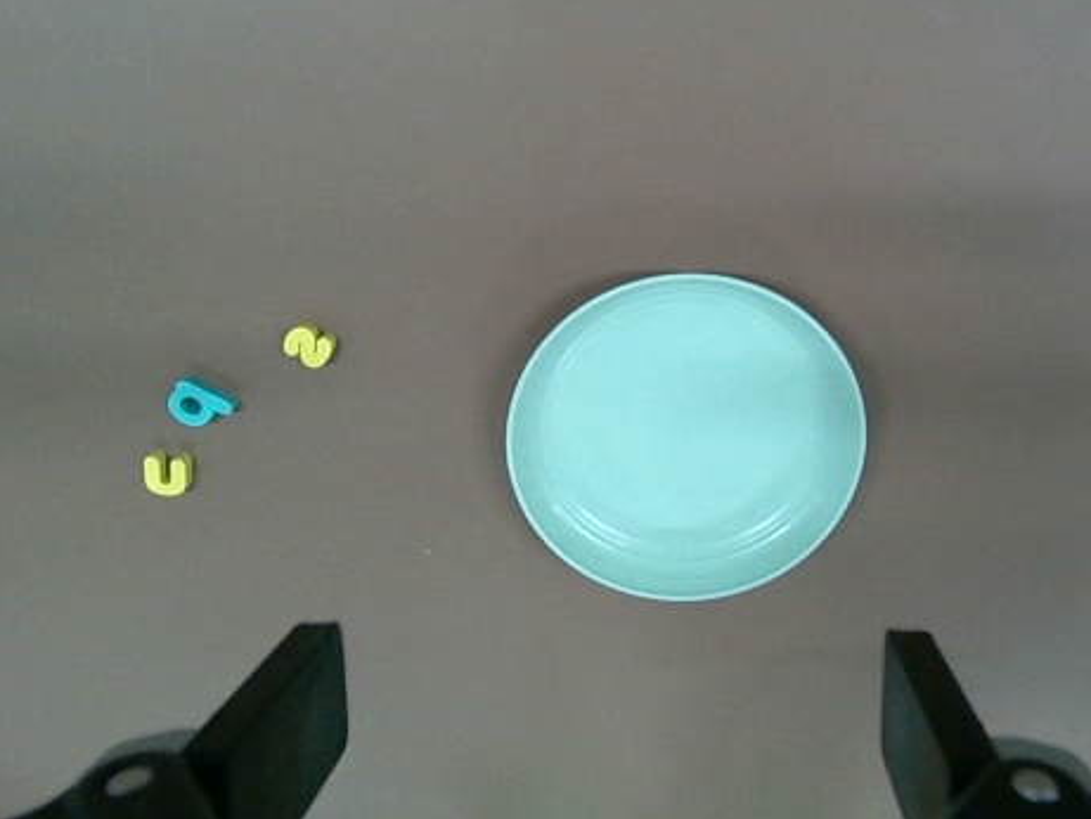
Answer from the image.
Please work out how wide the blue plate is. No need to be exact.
About 20 cm
